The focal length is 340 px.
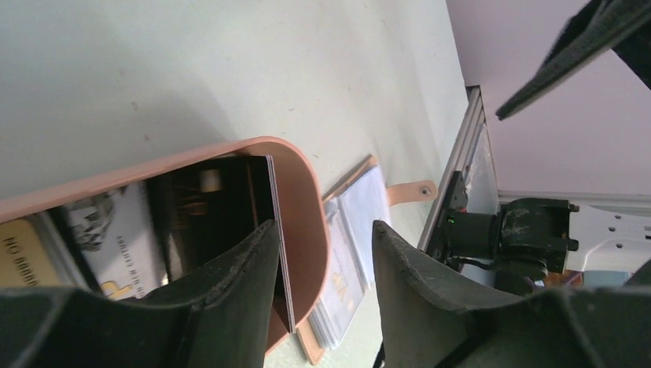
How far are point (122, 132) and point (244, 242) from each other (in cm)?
8.3

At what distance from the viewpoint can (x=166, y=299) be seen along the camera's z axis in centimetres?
6.5

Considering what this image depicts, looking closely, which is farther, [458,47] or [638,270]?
[458,47]

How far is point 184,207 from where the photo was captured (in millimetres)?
155

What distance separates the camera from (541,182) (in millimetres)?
726

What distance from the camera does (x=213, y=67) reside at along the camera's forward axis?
7.24 inches

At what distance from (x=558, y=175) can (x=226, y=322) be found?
80.4 cm

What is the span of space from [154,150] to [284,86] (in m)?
0.10

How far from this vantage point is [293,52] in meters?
0.23

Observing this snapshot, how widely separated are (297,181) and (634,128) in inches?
26.27

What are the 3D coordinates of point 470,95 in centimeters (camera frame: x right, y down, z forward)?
(27.1, -16.5, 62.2)

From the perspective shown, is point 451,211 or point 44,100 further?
point 451,211

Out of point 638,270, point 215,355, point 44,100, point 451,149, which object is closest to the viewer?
point 215,355

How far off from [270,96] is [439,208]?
321 mm

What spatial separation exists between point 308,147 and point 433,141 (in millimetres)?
259

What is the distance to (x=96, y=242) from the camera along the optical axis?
0.13 m

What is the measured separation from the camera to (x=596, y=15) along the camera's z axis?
0.15 m

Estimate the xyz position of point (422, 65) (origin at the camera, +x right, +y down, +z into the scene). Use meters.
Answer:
(0.120, -0.147, 0.416)

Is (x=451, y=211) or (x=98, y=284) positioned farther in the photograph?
(x=451, y=211)

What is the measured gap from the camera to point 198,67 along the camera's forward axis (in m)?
0.18

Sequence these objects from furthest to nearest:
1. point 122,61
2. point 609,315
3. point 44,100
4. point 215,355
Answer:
point 122,61
point 44,100
point 215,355
point 609,315

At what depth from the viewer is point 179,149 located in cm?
17.0

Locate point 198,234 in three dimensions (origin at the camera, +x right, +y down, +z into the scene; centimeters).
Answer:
(-6.1, 2.4, 16.0)
